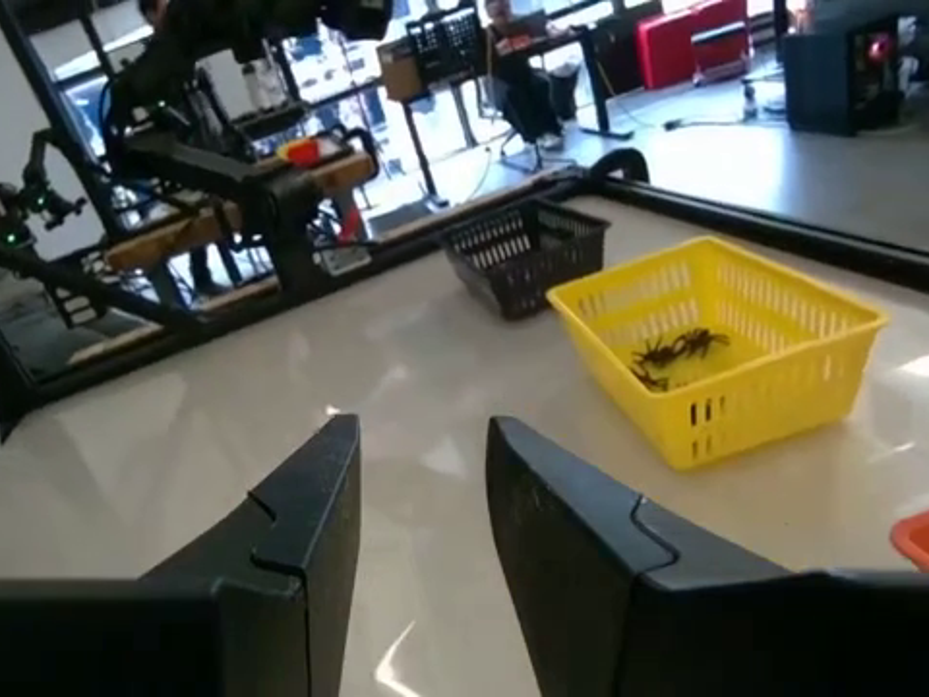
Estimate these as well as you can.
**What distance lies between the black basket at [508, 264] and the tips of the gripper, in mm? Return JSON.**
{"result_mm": 435}

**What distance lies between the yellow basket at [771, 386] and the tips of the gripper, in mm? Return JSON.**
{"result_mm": 247}

